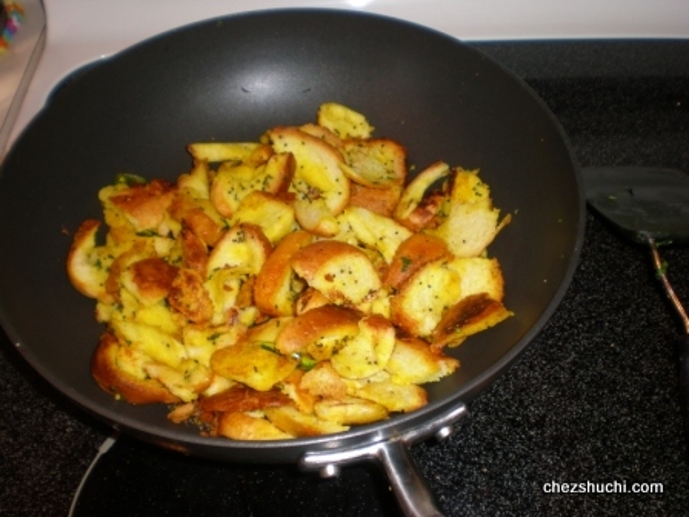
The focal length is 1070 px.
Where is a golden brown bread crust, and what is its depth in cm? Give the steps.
Pixel: (243, 400)
Endpoints: (199, 402), (288, 397)
Size in the image = sqrt((288 - 199)^2 + (402 - 397)^2) = 89 px
Physical size ≈ 5.0 cm
Distance = focal length * physical size / size in the image = 1070 * 5.0 / 89 = 60.1 cm
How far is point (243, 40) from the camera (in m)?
0.743
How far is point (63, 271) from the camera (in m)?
0.662
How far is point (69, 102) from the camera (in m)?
0.692
